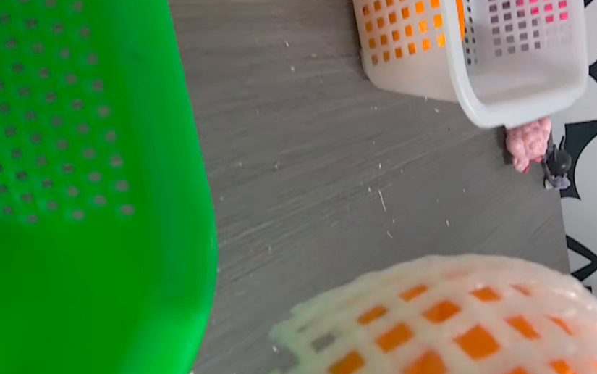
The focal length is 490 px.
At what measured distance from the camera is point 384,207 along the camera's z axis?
37.7 centimetres

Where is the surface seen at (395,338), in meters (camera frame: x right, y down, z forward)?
(0.015, 0.022, 0.073)

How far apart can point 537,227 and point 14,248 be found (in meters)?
0.537

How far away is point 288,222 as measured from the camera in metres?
0.317

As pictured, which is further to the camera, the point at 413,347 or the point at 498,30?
the point at 498,30

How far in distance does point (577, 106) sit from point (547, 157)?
132 millimetres

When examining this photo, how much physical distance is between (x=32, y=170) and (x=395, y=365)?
16.6cm

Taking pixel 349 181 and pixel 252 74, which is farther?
pixel 349 181

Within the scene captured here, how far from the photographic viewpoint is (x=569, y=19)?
43.0cm

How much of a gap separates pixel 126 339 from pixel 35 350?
35mm

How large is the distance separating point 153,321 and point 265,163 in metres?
0.155

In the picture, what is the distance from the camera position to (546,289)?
7.2cm

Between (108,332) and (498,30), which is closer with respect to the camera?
(108,332)

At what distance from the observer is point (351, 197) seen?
0.354 m

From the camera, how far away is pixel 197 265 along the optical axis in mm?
167

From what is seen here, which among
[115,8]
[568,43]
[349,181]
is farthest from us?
[568,43]

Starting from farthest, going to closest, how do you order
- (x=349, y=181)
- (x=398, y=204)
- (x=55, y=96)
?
(x=398, y=204) → (x=349, y=181) → (x=55, y=96)

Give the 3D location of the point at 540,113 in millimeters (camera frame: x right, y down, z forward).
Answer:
(186, -55, 343)

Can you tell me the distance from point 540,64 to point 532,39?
0.026 meters

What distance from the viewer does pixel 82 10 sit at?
17.1 cm

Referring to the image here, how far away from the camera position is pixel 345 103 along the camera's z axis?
35.6cm

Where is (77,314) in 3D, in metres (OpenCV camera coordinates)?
(-0.066, 0.039, 0.184)

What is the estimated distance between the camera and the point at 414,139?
408 millimetres
